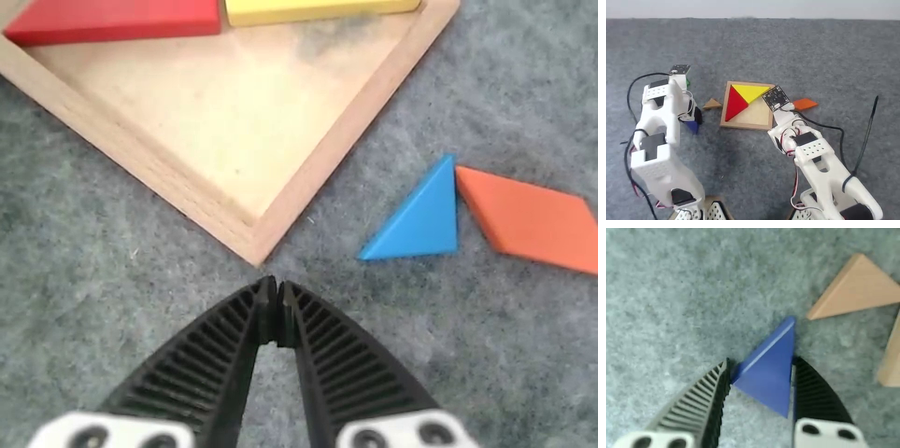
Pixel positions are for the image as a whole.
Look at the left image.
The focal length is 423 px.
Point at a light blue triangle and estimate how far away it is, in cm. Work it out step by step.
Pixel: (421, 225)
Endpoints: (402, 203), (456, 249)
Size in the image = sqrt((456 - 402)**2 + (249 - 203)**2) = 71 px
Physical size ~ 2.4 cm
Depth = focal length * physical size / size in the image = 423 * 2.4 / 71 = 14.3 cm
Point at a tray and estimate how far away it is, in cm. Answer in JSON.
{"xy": [318, 178], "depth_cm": 14.6}
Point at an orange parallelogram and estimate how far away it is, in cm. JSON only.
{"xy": [528, 219], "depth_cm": 15.0}
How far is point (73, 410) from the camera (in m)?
0.143
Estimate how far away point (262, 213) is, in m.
0.149
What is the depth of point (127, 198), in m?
0.148
